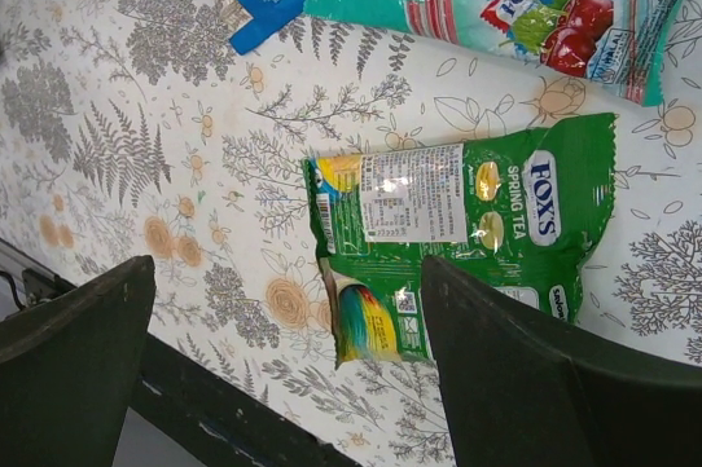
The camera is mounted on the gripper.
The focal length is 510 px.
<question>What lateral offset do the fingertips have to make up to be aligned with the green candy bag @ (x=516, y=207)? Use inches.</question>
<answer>right: 4.1</answer>
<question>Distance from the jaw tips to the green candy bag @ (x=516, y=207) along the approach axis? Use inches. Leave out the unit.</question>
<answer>2.6</answer>
